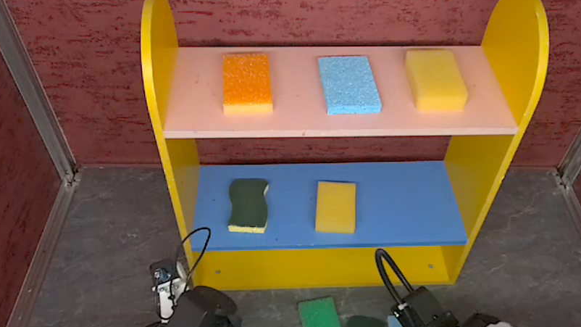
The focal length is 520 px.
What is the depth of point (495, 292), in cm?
103.4
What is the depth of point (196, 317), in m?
0.580
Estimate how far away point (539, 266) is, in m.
1.076
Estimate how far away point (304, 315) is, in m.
0.980
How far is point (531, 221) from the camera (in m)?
1.151
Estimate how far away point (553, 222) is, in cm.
114.9
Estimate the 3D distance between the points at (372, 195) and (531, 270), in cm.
37.8
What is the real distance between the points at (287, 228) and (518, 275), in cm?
49.0
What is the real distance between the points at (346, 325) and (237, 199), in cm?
30.8
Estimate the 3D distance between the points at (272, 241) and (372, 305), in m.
0.246
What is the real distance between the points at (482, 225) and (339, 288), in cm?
29.7
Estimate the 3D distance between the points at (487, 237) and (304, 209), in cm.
42.4
